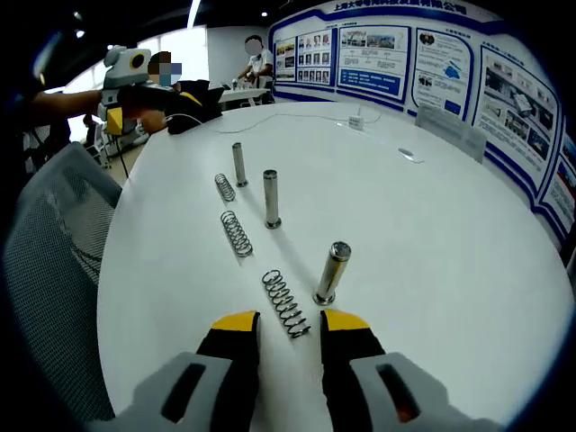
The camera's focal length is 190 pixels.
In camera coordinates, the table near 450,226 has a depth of nineteen centimetres.
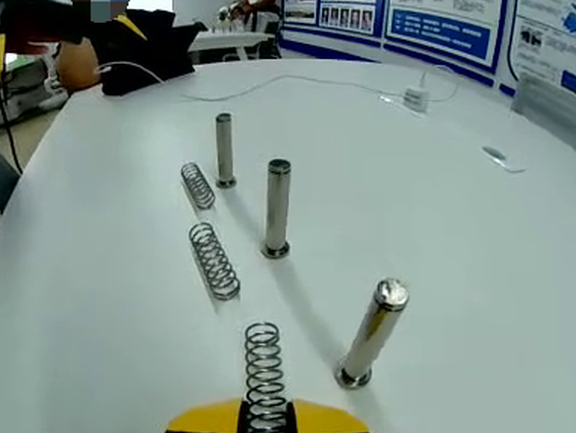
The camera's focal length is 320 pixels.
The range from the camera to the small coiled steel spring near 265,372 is thirteen centimetres.
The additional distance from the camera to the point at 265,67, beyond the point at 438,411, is sixty-two centimetres.
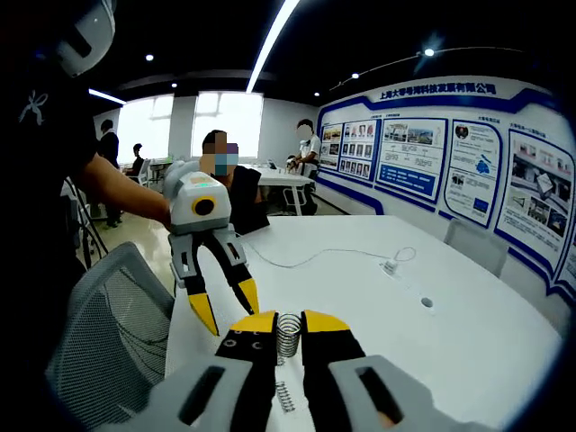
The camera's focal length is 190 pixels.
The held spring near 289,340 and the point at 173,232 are eighteen centimetres apart.
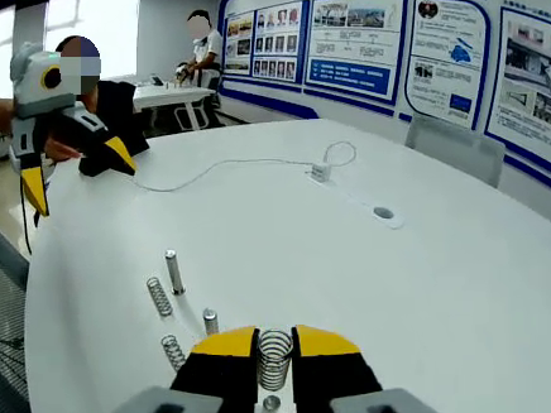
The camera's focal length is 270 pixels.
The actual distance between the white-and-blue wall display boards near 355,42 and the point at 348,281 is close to two hundred fifty-five centimetres.
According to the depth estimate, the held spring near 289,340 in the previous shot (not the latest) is ten centimetres from the camera.
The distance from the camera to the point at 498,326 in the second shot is fifteen centimetres.
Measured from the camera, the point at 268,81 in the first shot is two hundred twelve centimetres away.
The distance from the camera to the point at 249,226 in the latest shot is forty-two centimetres.
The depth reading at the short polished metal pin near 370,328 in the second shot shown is ten centimetres.
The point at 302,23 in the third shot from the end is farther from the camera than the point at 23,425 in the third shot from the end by three hundred fifty-seven centimetres.
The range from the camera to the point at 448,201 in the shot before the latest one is one hundred sixty-two centimetres.
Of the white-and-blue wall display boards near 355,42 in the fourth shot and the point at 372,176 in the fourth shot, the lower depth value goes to the point at 372,176 in the fourth shot.
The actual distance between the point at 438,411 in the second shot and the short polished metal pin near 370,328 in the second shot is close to six centimetres.
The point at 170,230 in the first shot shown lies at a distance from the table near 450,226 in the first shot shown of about thirty-five centimetres.
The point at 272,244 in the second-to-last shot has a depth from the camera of sixty-five centimetres.
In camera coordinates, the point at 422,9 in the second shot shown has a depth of two hundred eight centimetres.
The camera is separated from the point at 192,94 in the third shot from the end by fifty-one centimetres.
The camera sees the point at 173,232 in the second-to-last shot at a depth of twenty centimetres.
